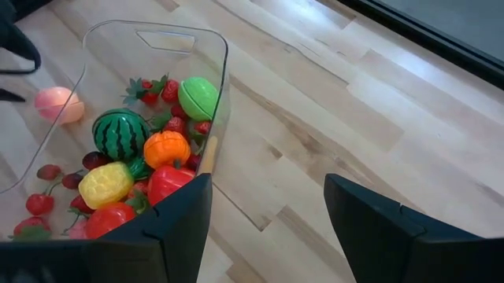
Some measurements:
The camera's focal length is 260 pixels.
- If I exchange the positions of the lime-green fruit at pixel column 198, row 93 and the watermelon, which way does the watermelon travel in this photo, left or right?
- right
- Would nudging the camera leftward bring the watermelon closer to the middle of the view?
- yes
